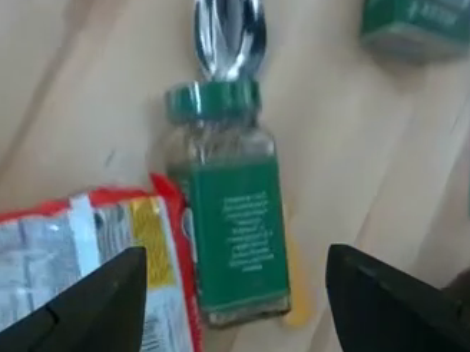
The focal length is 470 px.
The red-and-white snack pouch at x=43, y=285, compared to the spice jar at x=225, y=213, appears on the left side in the image.
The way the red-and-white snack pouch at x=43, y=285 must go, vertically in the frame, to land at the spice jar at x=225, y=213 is up.
